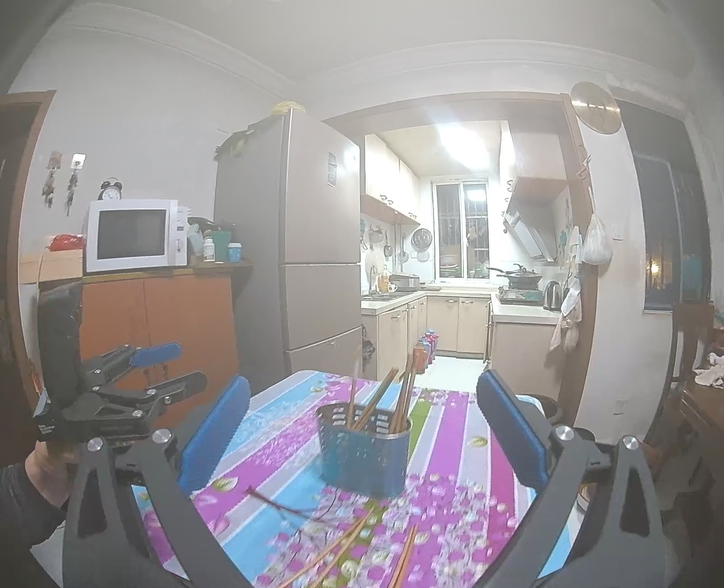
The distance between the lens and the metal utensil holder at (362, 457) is 0.356 m.
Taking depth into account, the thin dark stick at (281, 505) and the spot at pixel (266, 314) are 0.875 m apart.
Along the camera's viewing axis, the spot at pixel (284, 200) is 1.013 m out.
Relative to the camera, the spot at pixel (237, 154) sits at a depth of 1.178 m.
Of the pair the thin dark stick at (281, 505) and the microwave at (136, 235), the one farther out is the microwave.
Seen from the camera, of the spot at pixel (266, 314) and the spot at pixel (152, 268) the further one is the spot at pixel (266, 314).
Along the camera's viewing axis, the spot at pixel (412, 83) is 1.338 m out.
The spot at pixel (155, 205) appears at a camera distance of 0.714 m.
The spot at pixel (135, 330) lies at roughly 0.698 m from the camera.
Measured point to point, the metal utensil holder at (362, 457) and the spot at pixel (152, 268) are 0.895 m apart.
